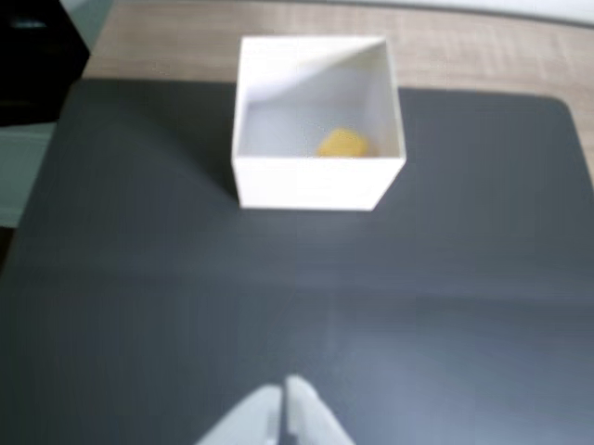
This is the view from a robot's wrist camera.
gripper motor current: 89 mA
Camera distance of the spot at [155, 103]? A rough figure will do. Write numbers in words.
Twenty-six inches.

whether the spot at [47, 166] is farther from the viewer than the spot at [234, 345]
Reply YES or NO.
YES.

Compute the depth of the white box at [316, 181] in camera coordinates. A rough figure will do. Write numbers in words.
Twenty inches.

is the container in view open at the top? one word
Yes

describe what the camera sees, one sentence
A blurry view of an open white box with a small yellow object inside, sitting on a dark mat over a wooden surface, with pale gripper tips at the bottom edge.

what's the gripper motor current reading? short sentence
The gripper motor current is 89 mA.

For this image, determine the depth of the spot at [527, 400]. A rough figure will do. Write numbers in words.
Nineteen inches.

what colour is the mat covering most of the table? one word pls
Black

